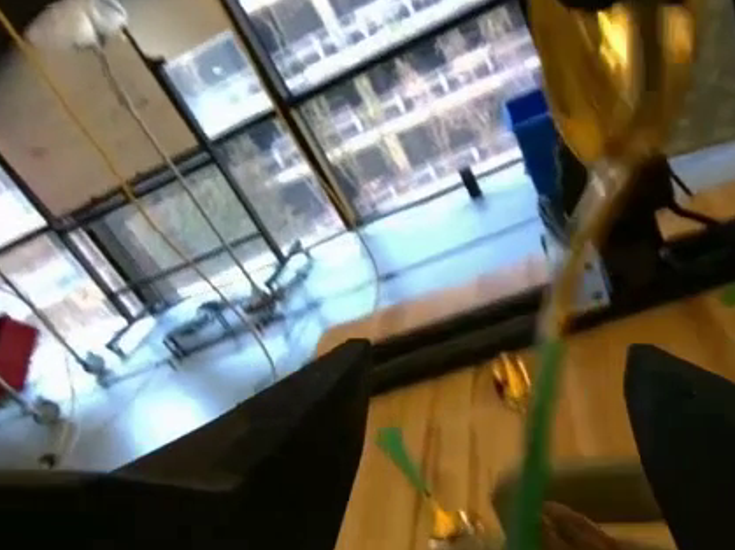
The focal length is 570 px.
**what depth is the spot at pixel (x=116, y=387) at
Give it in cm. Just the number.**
354

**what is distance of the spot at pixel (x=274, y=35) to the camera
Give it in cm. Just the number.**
306

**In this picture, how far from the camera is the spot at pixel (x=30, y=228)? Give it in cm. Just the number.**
370

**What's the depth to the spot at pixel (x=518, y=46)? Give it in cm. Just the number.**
289

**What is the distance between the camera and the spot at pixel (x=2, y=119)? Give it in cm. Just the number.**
337

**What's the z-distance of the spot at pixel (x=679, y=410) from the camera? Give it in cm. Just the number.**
8

